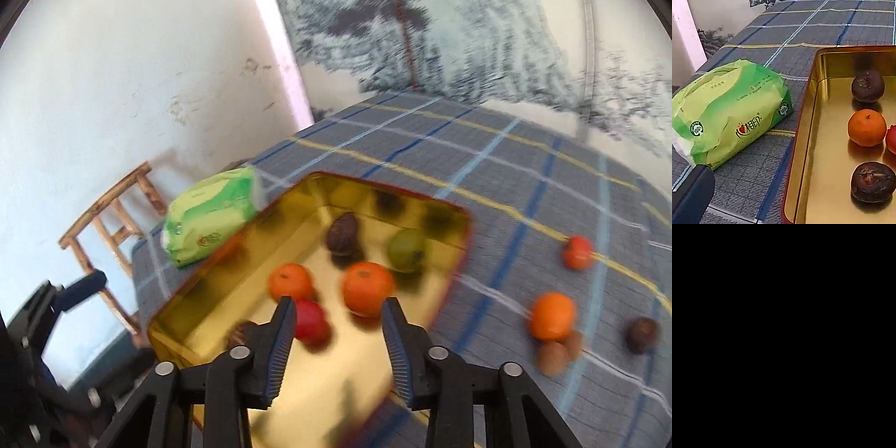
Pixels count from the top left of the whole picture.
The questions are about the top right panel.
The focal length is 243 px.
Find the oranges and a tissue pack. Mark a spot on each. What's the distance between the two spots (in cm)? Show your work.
Oranges: at (867, 127), depth ~ 22.1 cm
Tissue pack: at (728, 110), depth ~ 23.0 cm
Difference across the image ~ 13.5 cm
Depth difference = 23.0 - 22.1 = 0.9 cm
Distance = sqrt(difference across the image**2 + depth difference**2) = sqrt(13.5**2 + 0.9**2) = 13.5 cm
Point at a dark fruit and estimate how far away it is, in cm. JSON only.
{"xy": [873, 182], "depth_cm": 17.8}
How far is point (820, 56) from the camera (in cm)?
30.9
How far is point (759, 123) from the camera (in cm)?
24.7
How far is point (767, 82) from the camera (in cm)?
26.4
